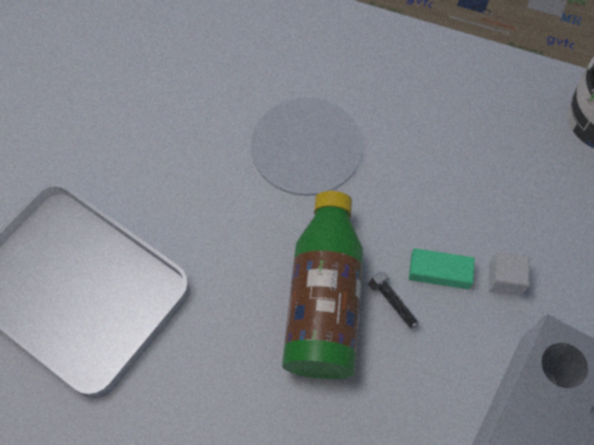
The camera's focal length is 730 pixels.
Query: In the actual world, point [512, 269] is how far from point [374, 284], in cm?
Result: 10.7 cm
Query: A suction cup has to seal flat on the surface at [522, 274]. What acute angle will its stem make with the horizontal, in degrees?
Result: 90 degrees
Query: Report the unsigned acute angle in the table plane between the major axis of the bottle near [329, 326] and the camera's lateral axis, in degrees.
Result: 84 degrees
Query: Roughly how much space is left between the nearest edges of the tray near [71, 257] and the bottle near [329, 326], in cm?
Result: 8.1 cm
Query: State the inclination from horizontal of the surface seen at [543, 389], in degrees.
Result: 0 degrees
